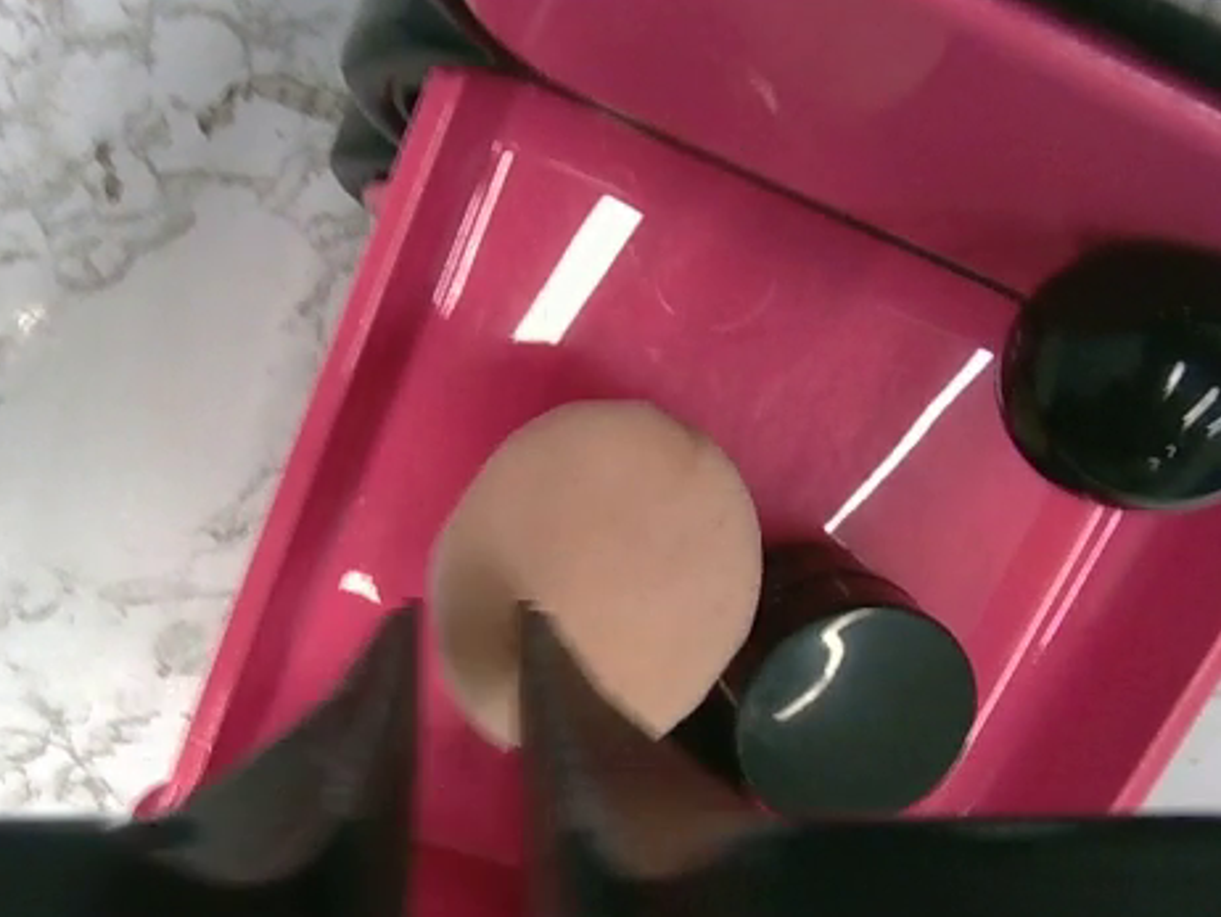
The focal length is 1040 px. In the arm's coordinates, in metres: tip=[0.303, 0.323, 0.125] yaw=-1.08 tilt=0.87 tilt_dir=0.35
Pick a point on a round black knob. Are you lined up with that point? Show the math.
Round black knob: at (1158, 363)
Where the gripper would land, going straight down: (468, 635)
Error right in the image ≈ 0.064 m
Error up in the image ≈ 0.034 m
Image right, in the arm's axes = (cos(yaw), sin(yaw)) = (cos(-1.08), sin(-1.08)) = (0.471, -0.882)
Image up, in the arm's axes = (-sin(yaw), cos(yaw)) = (0.882, 0.471)
Move = error right × image right + error up × image up = 0.064 × (0.471, -0.882) + 0.034 × (0.882, 0.471) = (0.060, -0.040) m
New position = tip + move = (0.303, 0.323) + (0.060, -0.040) = (0.363, 0.283) m
Length of the move = √(0.060² + (-0.040)²) = 0.072 m
Lined up (within 0.02 m)? 0.072 ≥ 0.02, so no
